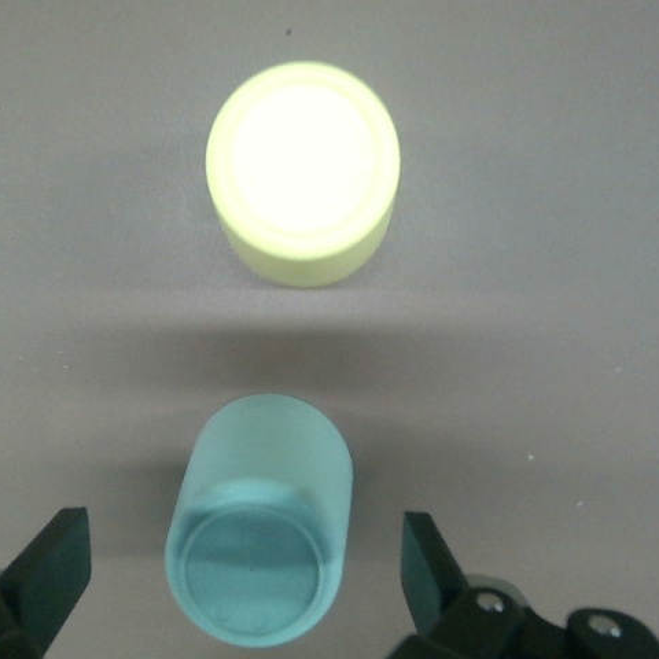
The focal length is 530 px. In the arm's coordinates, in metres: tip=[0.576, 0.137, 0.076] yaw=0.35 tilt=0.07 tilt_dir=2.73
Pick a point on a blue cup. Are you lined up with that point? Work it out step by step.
Blue cup: at (257, 541)
Spot straight below the gripper: (251, 525)
Error right in the image ≈ 0.003 m
Error up in the image ≈ -0.004 m
Image right, in the arm's axes = (cos(yaw), sin(yaw)) = (cos(0.35), sin(0.35)) = (0.939, 0.343)
Image up, in the arm's axes = (-sin(yaw), cos(yaw)) = (-0.343, 0.939)
Move = error right × image right + error up × image up = 0.003 × (0.939, 0.343) + (-0.004) × (-0.343, 0.939) = (0.004, -0.003) m
Target = tip + move = (0.576, 0.137) + (0.004, -0.003) = (0.580, 0.134) m
Distance to move = √(0.004² + (-0.003)²) = 0.005 m
Lined up (within 0.02 m)? 0.005 < 0.02, so yes
